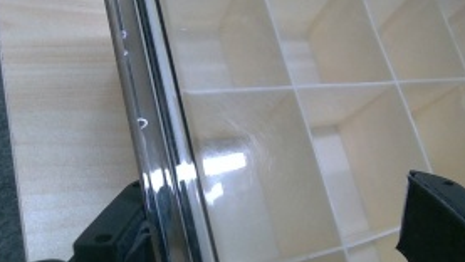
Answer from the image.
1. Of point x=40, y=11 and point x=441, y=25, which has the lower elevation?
Point x=40, y=11
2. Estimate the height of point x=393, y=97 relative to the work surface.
1.5 in
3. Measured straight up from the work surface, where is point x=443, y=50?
1.2 in
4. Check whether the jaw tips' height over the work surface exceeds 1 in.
Yep
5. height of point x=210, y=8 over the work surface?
0.6 in
